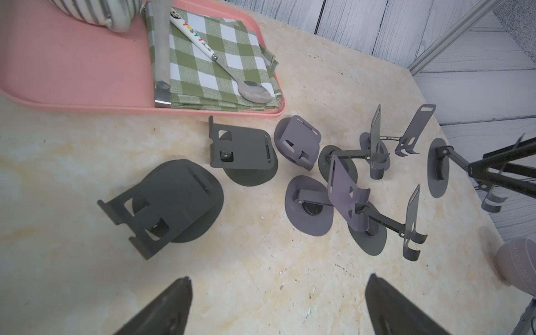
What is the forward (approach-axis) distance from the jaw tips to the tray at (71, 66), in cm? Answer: Roughly 16.4 cm.
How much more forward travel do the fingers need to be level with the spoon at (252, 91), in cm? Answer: Approximately 24.0 cm.
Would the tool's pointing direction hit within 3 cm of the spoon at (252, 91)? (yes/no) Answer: no
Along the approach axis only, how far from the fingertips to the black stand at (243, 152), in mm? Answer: 158 mm from the fingertips.
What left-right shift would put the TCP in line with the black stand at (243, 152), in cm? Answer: Looks like 3.9 cm to the left.
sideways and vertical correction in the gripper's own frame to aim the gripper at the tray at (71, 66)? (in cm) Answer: In the gripper's frame, pointing the fingers straight at the tray at (71, 66) calls for a shift of 21.4 cm to the left and 9.6 cm up.
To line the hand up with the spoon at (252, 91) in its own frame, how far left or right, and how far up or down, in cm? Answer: It's 3.3 cm to the left and 6.9 cm up in the gripper's frame.
